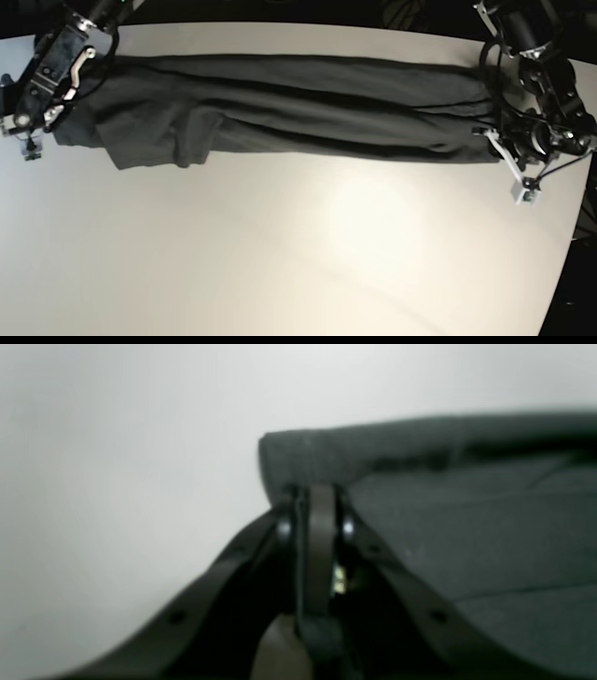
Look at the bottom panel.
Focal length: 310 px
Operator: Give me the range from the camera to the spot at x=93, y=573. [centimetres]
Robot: Looks like 14.6 centimetres.
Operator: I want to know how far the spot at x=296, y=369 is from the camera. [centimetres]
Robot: Around 12.8 centimetres.
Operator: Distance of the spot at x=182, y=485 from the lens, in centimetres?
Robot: It's about 13.5 centimetres away.
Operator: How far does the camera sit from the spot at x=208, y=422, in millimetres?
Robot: 130 millimetres from the camera.
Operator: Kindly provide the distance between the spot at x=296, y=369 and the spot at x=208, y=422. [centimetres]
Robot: Around 4.2 centimetres, point to point.
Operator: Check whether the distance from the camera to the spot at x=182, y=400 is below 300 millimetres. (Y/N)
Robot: Y.
